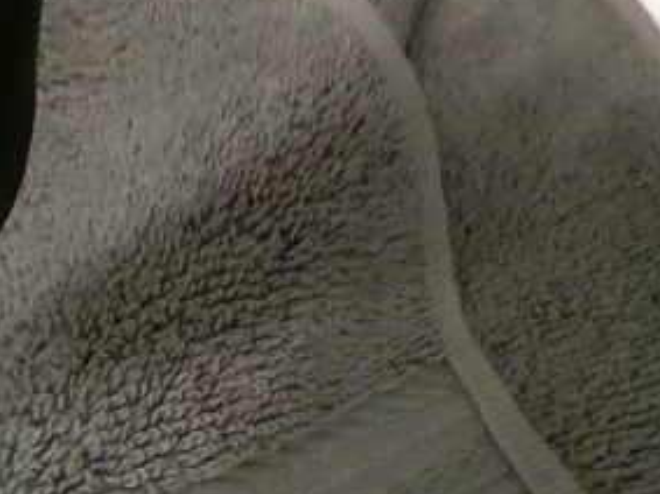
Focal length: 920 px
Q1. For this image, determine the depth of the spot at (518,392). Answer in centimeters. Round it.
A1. 24

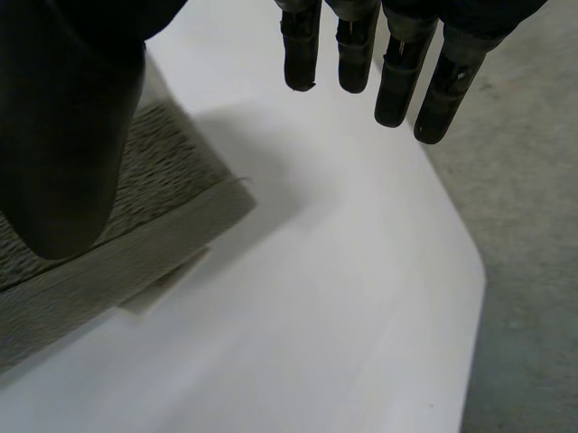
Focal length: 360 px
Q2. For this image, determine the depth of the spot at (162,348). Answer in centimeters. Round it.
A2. 15

